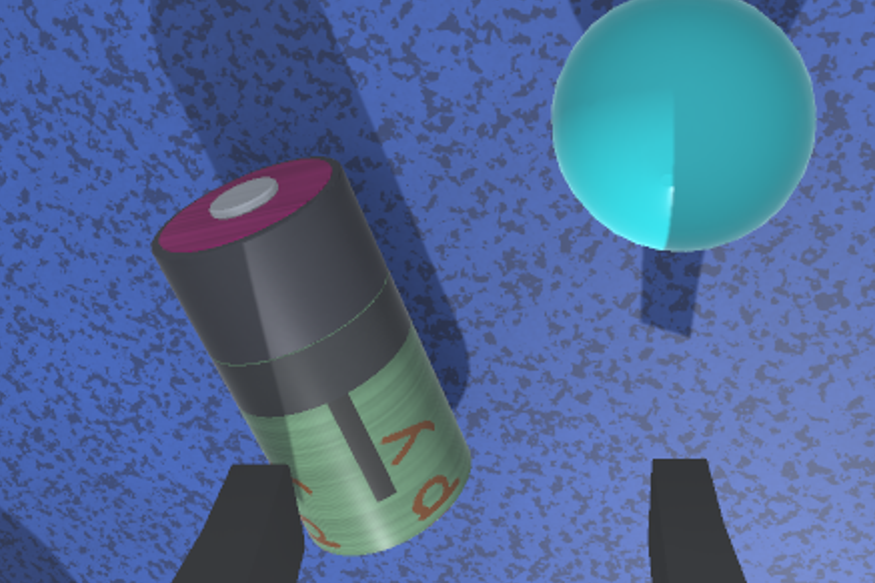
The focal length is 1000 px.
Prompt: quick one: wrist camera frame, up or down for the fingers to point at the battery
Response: up

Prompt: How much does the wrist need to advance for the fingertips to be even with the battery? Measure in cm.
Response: 0.5 centimeters

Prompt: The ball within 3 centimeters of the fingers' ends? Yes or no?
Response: no

